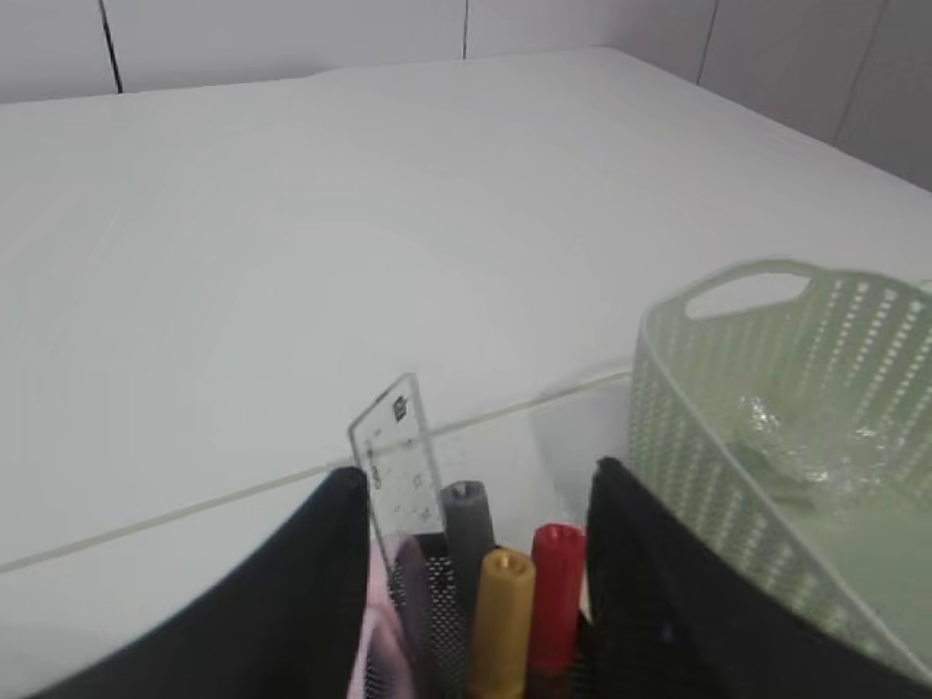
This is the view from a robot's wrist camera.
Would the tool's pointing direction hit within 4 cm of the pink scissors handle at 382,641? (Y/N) N
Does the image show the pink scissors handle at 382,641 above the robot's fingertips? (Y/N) N
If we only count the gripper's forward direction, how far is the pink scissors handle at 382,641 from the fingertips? 2.4 cm
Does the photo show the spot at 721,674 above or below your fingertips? below
